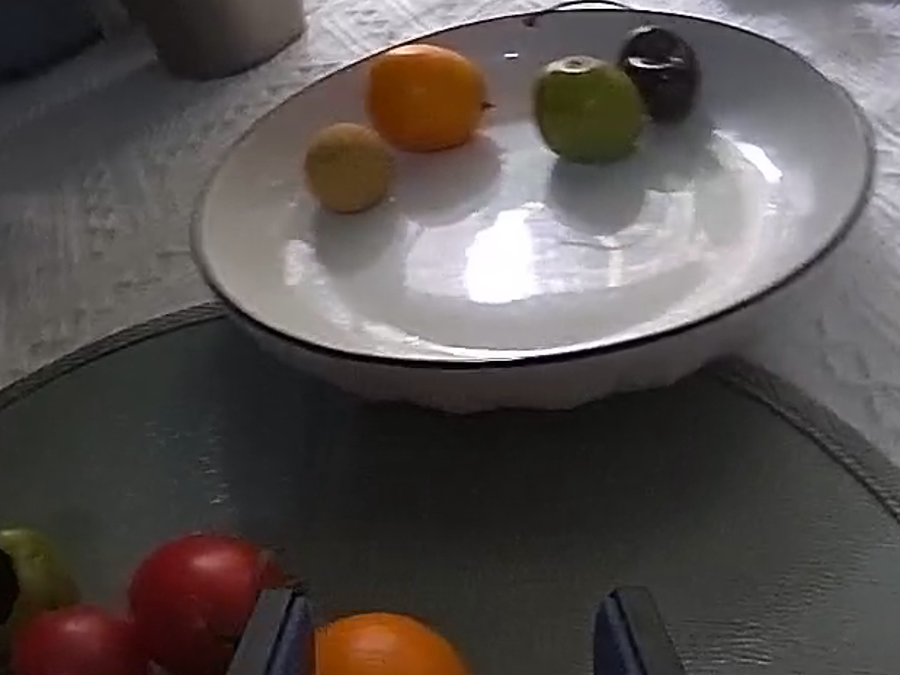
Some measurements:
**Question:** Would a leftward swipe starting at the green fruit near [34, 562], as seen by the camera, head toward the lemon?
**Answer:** no

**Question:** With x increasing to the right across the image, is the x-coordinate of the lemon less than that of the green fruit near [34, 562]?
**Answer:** no

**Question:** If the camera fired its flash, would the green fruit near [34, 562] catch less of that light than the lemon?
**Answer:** no

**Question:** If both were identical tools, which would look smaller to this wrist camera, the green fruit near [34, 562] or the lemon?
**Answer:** the lemon

